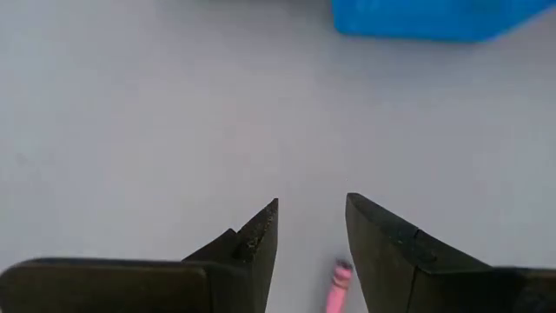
Q1. Is the surface at (x=206, y=209) more than 0.082 metres from where the picture was taken? Yes or no?
A1. Yes

Q2. depth of the surface at (x=130, y=55)
(in m) Round it.
A2. 0.19

Q3. hey which is further back, the surface at (x=473, y=15) or the surface at (x=102, y=174)
A3. surface at (x=102, y=174)

